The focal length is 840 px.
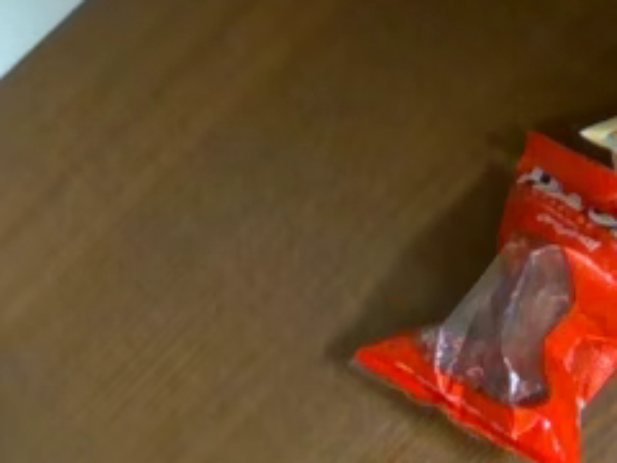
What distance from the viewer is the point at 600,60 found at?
0.478 metres

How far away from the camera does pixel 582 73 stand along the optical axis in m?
0.476

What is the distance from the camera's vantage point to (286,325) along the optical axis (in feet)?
1.465

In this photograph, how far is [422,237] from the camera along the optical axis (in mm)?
454

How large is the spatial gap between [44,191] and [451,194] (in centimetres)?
24.4

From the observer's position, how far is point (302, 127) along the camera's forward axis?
49.3cm

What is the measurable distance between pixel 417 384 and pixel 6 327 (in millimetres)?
241

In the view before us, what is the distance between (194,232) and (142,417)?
0.355 ft

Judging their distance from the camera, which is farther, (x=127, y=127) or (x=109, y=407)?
(x=127, y=127)

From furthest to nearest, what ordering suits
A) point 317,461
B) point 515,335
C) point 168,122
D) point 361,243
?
point 168,122
point 361,243
point 317,461
point 515,335

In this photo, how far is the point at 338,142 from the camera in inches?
19.10

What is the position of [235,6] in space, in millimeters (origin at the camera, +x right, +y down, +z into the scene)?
(-49, -146, 537)

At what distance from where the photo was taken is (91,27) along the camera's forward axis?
0.550 meters

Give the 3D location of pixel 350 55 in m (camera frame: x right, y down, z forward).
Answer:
(0.024, -0.106, 0.507)

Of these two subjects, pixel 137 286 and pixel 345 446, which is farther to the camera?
pixel 137 286

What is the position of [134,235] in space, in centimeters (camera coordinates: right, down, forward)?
(-10.3, 0.2, 48.3)

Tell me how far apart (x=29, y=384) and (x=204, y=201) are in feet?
0.472

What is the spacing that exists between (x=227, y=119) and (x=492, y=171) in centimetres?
15.7

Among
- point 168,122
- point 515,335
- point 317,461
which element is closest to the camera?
point 515,335

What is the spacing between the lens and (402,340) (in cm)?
39.8

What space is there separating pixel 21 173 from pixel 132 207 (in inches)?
3.27

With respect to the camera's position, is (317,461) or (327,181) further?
(327,181)

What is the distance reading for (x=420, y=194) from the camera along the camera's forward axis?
18.29 inches
